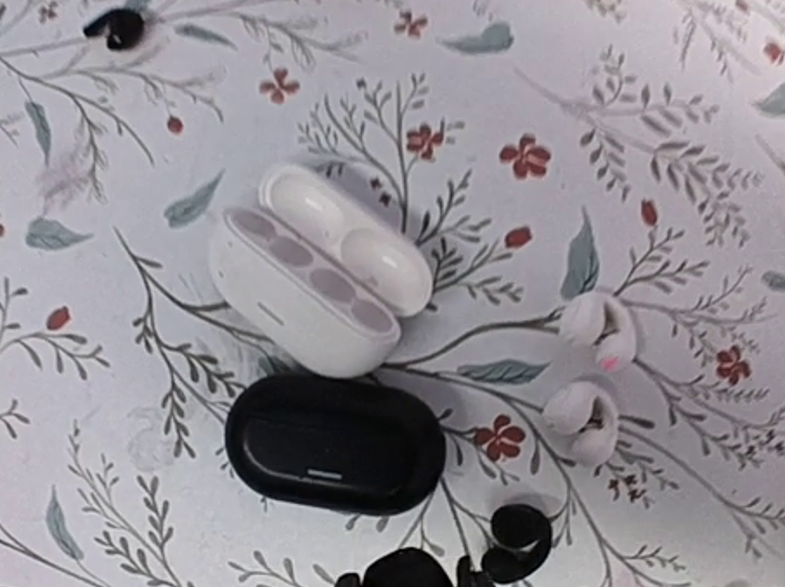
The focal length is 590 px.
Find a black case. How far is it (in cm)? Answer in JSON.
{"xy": [345, 445], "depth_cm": 16.4}
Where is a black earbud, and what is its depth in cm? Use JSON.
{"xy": [519, 527], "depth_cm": 17.2}
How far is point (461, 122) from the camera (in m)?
0.20
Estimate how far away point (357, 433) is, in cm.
16.5
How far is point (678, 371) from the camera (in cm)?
18.7
